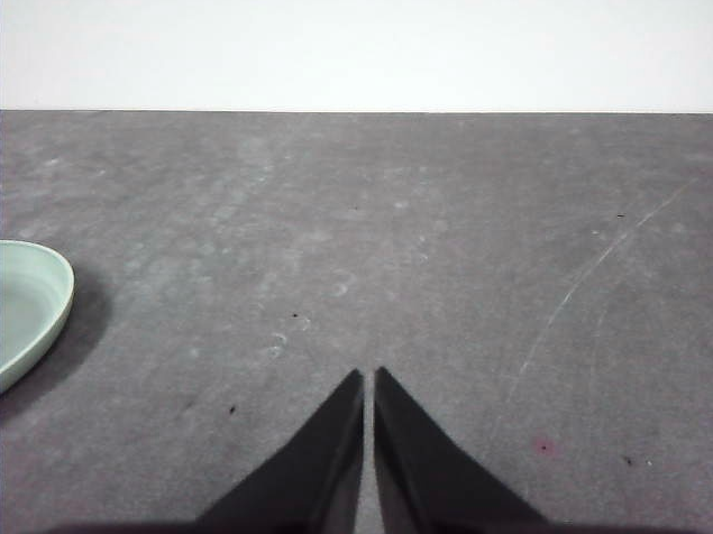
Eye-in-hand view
closest to cam between point (356, 482) and point (194, 512)?
Answer: Point (356, 482)
From where the camera stands, is point (237, 93) or point (574, 515) closer?
Answer: Point (574, 515)
Checking: how far is point (279, 322) from my camera right now?
Answer: 33.3 centimetres
How far does point (689, 410) lie from the point of view of this shot?
Answer: 26.0 centimetres
Estimate the camera's range to point (174, 222).
Answer: 45.6 centimetres
What is the direct line distance between point (174, 222) and point (237, 93)?
Answer: 33.9 centimetres
